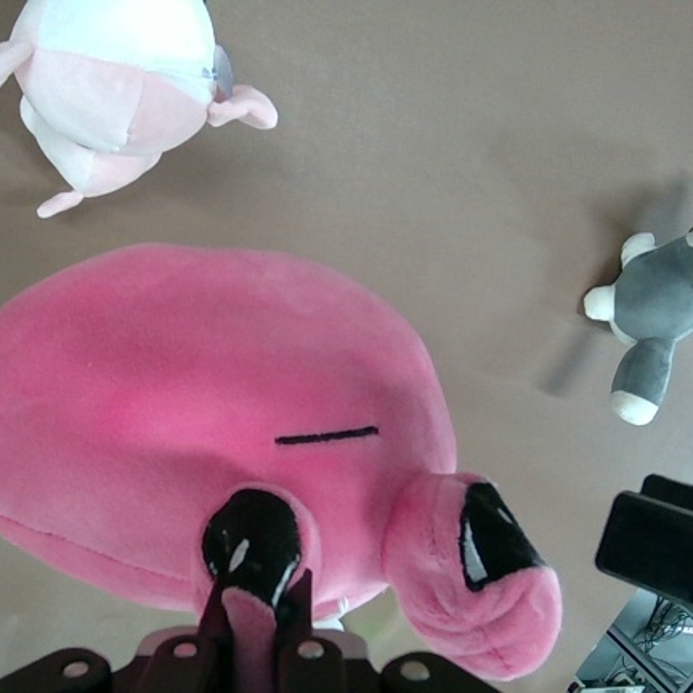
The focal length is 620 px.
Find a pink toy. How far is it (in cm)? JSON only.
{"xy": [180, 416], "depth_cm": 16.8}
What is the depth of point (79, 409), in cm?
16.9
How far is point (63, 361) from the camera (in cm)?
17.3
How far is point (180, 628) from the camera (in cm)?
13.3
